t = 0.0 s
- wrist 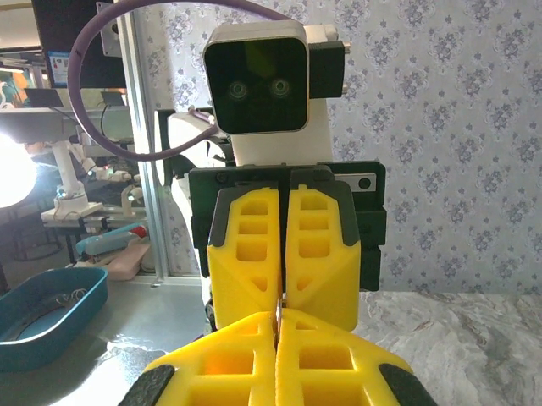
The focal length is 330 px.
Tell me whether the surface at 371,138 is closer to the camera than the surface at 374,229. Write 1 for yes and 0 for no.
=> 0
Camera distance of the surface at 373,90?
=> 654 mm
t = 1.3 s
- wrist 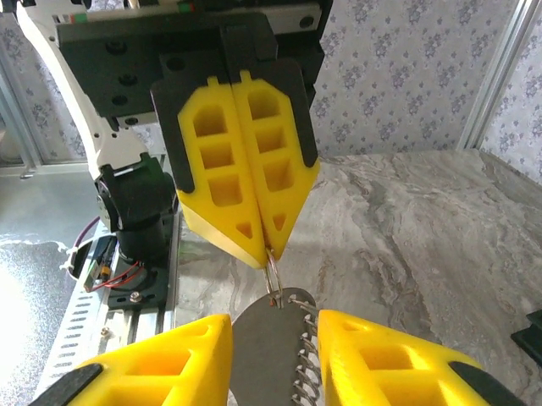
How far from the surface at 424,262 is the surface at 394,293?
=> 85 mm
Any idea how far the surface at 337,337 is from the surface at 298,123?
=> 72 mm
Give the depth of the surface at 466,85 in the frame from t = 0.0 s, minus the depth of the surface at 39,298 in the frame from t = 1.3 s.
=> 215 mm
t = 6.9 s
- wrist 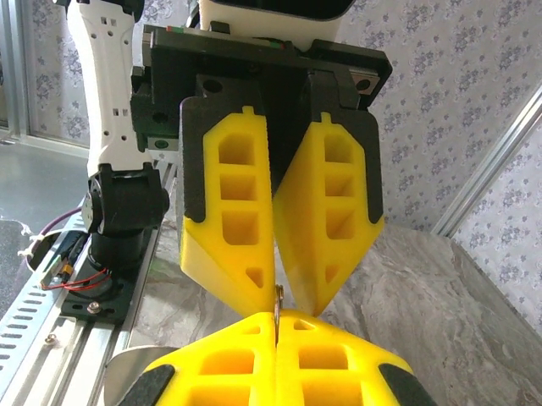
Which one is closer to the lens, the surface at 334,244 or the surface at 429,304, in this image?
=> the surface at 334,244
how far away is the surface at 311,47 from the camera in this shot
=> 129 mm
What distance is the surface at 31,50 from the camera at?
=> 581 mm
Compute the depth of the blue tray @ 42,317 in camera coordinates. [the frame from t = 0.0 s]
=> 657 mm
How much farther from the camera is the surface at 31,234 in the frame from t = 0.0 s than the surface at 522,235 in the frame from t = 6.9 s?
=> 2312 mm
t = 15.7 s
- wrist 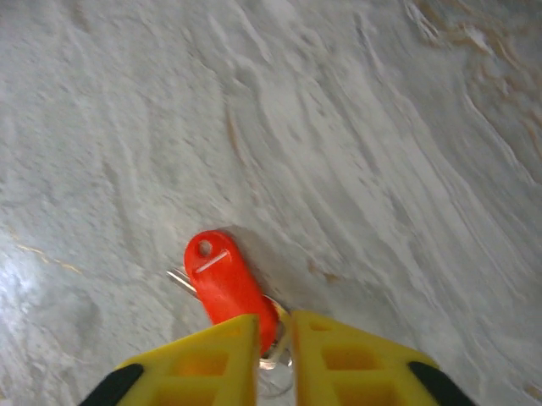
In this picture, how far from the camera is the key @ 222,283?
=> 117 mm
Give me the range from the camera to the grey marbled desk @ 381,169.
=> 111 mm
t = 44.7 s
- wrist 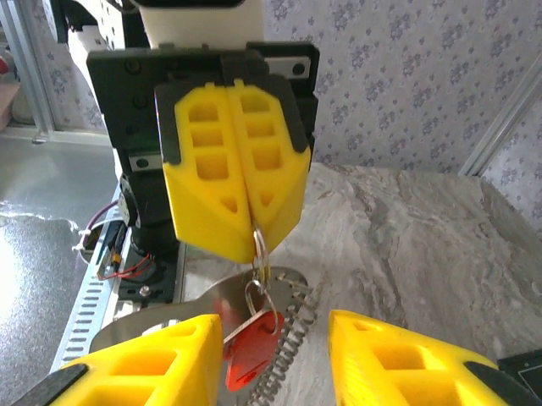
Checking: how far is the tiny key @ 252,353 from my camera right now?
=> 113 mm
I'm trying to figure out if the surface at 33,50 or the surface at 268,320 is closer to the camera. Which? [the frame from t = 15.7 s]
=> the surface at 268,320
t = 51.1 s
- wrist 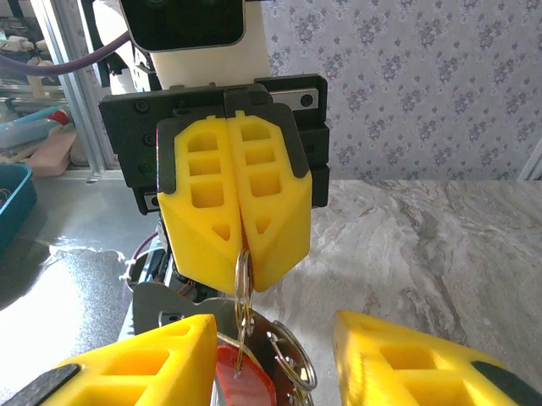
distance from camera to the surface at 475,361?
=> 64 mm
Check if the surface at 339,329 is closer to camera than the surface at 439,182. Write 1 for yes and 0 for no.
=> 1
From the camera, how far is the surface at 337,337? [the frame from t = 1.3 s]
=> 75 mm
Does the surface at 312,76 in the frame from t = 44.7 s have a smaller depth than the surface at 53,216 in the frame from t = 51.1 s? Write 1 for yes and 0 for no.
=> 1
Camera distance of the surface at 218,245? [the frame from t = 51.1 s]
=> 95 mm
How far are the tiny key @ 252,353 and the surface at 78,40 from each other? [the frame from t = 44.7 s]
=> 458 mm
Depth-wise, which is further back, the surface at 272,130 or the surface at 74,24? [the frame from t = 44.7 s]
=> the surface at 74,24
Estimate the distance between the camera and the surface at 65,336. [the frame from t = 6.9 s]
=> 354 mm
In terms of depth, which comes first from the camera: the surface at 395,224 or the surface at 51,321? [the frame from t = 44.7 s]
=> the surface at 51,321
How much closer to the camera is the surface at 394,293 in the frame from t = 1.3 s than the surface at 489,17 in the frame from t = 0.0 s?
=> 157 mm
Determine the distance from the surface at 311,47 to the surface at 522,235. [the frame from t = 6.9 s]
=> 806 mm
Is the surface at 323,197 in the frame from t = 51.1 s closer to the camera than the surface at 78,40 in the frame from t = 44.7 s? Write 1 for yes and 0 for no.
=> 1
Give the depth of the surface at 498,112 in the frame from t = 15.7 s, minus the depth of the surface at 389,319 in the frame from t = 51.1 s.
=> -351 mm
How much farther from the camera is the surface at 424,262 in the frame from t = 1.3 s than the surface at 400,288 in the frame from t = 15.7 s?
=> 379 mm
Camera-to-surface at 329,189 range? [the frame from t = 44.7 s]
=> 686 mm
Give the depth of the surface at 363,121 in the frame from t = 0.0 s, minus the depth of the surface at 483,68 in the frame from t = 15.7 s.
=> 568 mm
